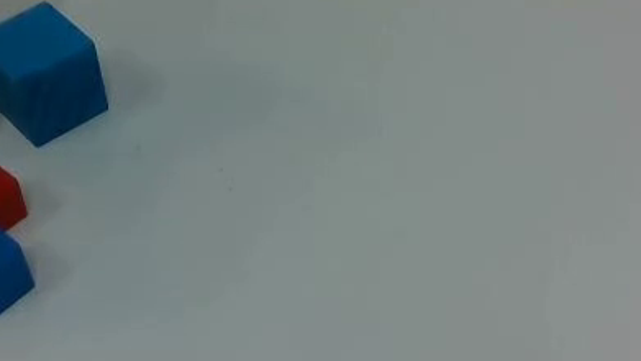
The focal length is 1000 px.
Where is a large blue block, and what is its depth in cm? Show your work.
Position in the image: (38, 63)
Edge pixels: (16, 16), (70, 129)
Apparent size = √((70 - 16)² + (129 - 16)²) = 125 px
Physical size ≈ 6.7 cm
Distance = focal length · physical size / apparent size = 1000 · 6.7 / 125 = 53.6 cm
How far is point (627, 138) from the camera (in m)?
0.551
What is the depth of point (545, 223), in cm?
51.3
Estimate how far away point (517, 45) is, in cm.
60.9
